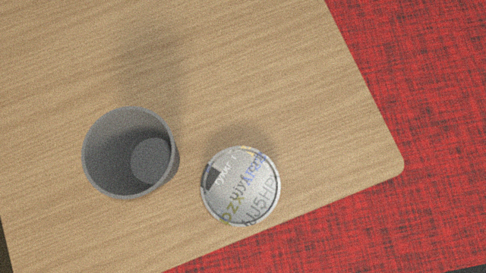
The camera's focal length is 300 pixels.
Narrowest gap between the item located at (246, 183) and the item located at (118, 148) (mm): 27
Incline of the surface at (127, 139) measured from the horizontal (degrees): 81
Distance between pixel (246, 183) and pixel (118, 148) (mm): 137
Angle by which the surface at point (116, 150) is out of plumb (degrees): 9
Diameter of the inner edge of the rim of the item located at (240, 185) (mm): 77
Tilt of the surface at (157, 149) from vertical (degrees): 90
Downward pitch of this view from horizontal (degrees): 79
